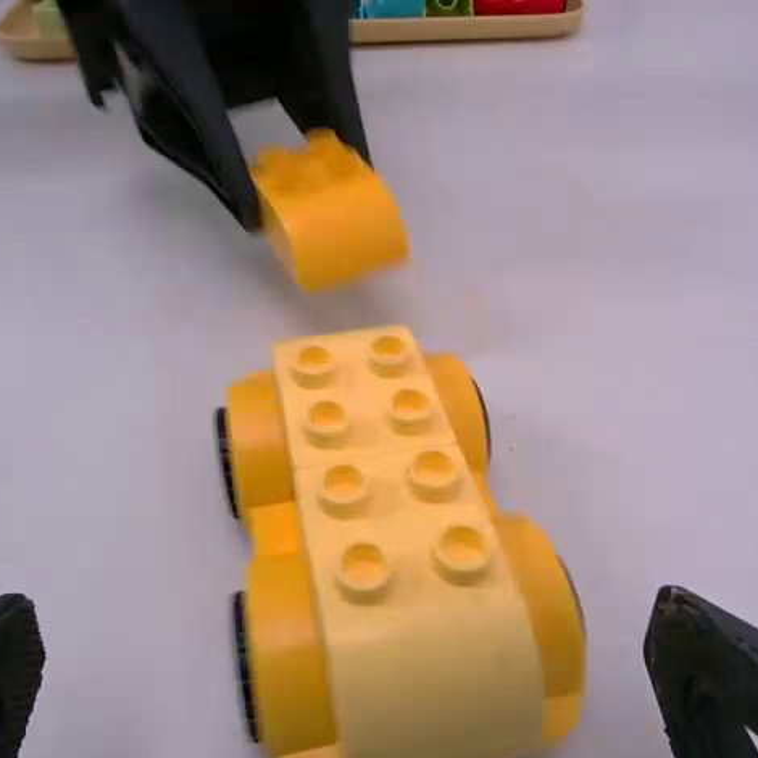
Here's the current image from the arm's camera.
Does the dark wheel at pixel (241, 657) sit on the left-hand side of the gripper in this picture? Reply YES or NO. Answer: YES
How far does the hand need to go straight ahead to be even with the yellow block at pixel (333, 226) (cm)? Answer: about 10.0 cm
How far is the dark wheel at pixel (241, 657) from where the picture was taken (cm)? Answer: about 10.8 cm
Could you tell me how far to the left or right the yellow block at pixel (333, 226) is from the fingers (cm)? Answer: left by 0.2 cm
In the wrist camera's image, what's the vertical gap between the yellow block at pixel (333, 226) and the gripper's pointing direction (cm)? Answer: up by 4.0 cm
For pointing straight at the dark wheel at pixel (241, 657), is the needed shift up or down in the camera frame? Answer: down
